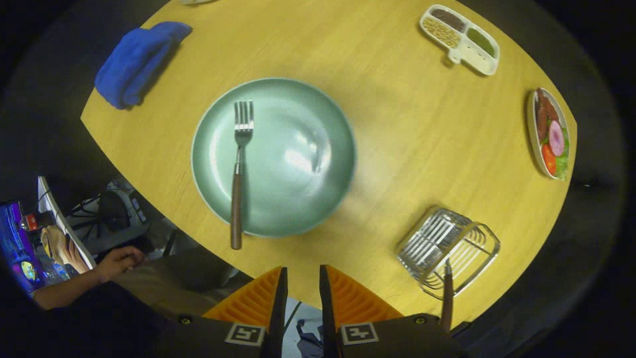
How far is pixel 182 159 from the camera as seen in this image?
0.281 m

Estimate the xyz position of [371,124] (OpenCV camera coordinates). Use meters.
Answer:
(0.069, -0.080, 0.266)

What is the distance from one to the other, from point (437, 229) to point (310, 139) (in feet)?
0.682

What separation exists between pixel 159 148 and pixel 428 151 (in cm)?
40.6

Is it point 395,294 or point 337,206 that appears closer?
point 337,206

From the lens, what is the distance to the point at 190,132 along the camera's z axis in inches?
10.83

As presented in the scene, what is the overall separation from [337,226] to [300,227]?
0.056 m

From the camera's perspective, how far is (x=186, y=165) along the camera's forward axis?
282mm

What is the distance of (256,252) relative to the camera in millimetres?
294

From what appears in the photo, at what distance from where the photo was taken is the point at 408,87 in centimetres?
25.6

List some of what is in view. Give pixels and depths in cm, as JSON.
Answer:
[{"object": "green plate", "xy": [302, 202], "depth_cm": 27.1}, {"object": "desk", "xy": [395, 110], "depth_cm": 26.2}]

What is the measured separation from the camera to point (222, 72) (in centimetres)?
26.2

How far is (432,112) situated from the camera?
25.9 cm

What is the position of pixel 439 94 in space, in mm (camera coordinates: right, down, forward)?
(177, -140, 255)

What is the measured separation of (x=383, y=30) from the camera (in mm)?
245

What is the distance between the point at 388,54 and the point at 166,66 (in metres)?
0.364
